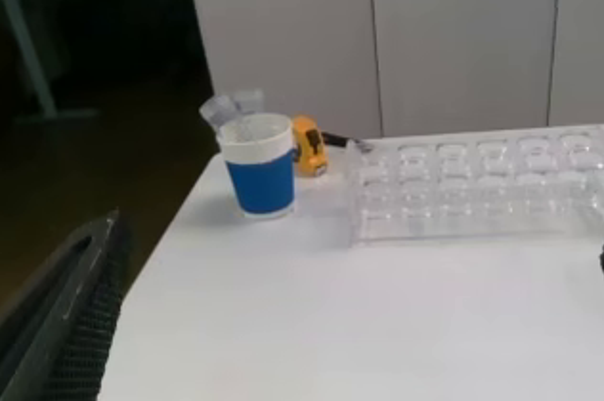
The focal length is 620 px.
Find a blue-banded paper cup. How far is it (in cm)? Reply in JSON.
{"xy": [255, 136], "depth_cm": 63.7}
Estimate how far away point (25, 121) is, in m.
3.482
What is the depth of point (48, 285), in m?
0.095
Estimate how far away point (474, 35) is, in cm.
138.0
